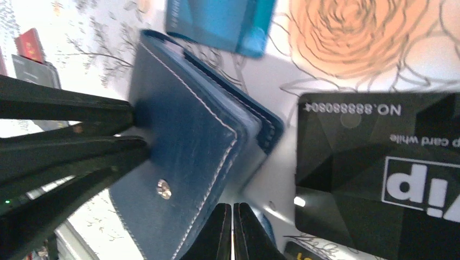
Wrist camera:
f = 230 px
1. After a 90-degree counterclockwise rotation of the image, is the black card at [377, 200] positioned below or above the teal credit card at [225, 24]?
above
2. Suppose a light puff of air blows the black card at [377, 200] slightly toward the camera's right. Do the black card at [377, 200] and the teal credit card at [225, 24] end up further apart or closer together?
further apart
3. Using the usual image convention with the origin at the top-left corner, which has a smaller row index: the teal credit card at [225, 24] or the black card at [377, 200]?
the teal credit card
